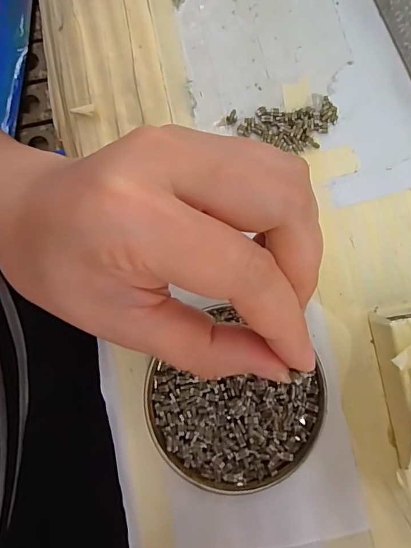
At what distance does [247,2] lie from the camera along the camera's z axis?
0.210m

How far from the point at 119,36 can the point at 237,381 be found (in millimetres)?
184

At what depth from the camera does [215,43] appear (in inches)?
8.39

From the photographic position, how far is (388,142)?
200 millimetres

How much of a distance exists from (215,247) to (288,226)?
0.022 metres

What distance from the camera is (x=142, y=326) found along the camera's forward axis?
141 millimetres

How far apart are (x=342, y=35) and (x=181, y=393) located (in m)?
0.201

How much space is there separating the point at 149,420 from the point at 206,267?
11.7 centimetres

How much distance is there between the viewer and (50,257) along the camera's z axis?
125mm

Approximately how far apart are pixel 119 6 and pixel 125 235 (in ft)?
0.560

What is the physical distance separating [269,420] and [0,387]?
0.633 ft

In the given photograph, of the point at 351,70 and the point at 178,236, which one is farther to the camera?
the point at 351,70

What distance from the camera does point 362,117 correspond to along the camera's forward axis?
0.202 meters

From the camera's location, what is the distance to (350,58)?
203mm

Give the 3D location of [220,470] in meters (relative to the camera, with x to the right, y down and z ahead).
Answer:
(0.009, 0.083, 0.201)

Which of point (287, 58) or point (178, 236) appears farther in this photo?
point (287, 58)

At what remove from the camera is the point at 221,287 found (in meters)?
0.114

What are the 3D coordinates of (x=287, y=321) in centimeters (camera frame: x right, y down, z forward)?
(2.5, 1.2, 12.4)

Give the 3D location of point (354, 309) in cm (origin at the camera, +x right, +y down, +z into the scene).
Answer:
(7.4, 1.5, 20.2)

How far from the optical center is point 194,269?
112mm
